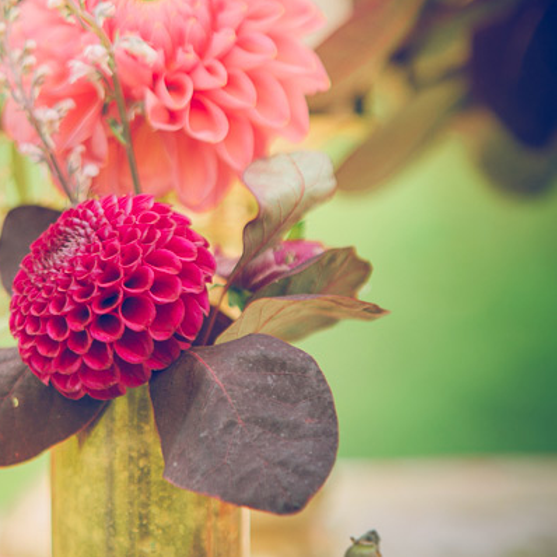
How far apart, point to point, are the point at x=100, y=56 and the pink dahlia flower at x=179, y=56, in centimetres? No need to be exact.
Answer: Around 2 cm.
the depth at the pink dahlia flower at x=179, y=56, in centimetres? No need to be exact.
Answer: Around 37 cm.
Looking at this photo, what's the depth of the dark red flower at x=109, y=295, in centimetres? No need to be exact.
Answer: Around 34 cm.
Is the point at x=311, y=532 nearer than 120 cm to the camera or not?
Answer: Yes.
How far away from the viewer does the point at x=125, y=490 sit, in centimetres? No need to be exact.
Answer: Around 37 cm.
